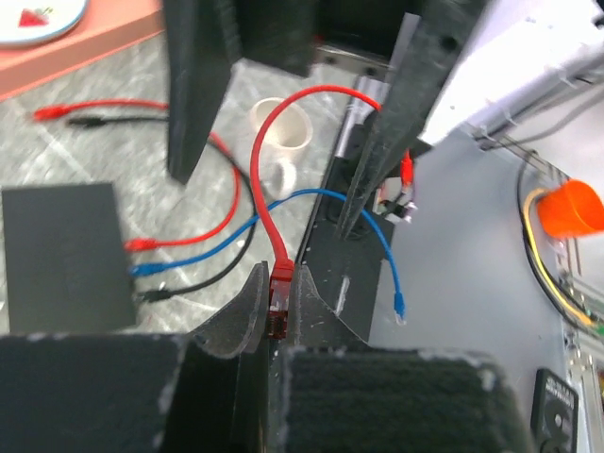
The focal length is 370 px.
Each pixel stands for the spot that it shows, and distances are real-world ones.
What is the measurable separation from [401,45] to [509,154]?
0.762 metres

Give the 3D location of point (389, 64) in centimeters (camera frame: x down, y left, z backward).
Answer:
(-7.6, -4.1, -17.1)

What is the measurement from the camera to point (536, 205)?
0.762 m

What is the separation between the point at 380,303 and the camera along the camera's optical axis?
51.1cm

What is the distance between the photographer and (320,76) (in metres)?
0.647

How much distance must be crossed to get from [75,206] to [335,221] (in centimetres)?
31.9

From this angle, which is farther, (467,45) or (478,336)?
(478,336)

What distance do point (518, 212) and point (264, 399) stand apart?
31.49 inches

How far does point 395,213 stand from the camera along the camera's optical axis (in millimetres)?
585

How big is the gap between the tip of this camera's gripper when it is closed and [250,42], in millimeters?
114

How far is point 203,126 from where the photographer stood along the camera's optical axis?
0.536ft

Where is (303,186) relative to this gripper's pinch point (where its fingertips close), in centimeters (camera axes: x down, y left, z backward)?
(-7.9, -1.0, -38.9)

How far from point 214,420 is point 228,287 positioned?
0.394 m

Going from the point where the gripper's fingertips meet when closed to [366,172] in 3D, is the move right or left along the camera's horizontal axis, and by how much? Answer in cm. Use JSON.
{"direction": "right", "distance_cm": 3.1}

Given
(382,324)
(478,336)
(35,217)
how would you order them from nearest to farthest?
(35,217), (382,324), (478,336)

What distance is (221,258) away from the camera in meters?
0.445

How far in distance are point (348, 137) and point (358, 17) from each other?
1.469 feet

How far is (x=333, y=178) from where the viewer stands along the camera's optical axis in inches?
21.96

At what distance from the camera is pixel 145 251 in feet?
1.348

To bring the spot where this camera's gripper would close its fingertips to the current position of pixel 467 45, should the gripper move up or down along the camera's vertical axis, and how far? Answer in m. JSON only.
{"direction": "up", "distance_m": 0.077}

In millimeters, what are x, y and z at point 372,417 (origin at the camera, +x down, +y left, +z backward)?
(15, -6, -30)

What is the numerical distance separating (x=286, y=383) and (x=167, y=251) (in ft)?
1.369

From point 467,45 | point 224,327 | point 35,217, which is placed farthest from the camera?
point 35,217

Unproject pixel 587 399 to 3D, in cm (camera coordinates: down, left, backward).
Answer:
(28.4, -47.7, -60.8)

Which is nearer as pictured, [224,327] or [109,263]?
[224,327]

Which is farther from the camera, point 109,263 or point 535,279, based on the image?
point 535,279

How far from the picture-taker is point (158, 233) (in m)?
0.424
